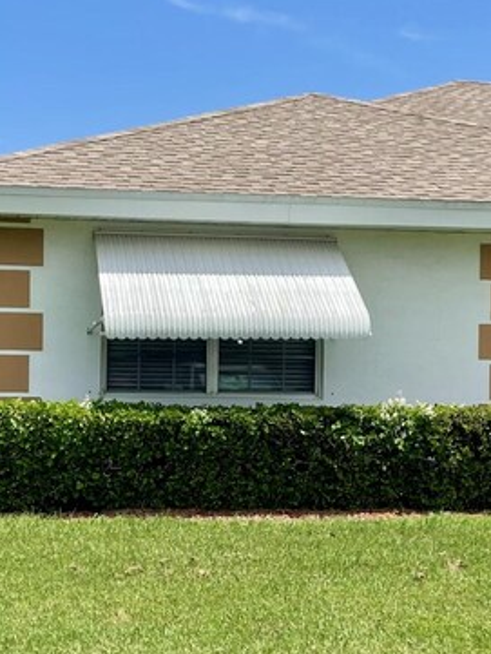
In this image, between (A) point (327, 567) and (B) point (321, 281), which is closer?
(A) point (327, 567)

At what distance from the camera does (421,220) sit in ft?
40.2

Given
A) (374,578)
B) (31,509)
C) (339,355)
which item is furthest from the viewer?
(339,355)

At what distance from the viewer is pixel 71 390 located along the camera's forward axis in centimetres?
1220

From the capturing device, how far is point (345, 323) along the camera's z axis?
11.6 metres

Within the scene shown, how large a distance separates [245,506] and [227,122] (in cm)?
541

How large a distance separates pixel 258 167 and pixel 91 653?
25.1 ft

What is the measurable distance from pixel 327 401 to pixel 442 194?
272 cm

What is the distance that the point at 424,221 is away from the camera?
12.3 m

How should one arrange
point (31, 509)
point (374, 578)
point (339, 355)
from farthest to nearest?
point (339, 355) > point (31, 509) > point (374, 578)

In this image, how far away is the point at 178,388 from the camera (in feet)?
40.5

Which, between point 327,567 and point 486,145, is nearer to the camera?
point 327,567

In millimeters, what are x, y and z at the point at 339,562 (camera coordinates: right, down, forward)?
(759, 1903, 8747)

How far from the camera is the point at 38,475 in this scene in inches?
424

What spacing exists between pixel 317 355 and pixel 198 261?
6.14 ft

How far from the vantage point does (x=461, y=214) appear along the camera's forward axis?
12.3 meters

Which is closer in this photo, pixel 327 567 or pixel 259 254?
pixel 327 567

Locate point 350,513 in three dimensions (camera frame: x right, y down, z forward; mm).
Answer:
(1094, 1949, 11310)

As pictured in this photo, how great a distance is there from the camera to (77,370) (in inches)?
480

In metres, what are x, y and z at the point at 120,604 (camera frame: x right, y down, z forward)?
(-0.85, 1.88, 7.28)

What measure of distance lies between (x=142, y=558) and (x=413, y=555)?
2280 millimetres

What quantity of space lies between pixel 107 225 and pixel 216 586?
542 centimetres

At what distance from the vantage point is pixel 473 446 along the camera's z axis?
11459 millimetres
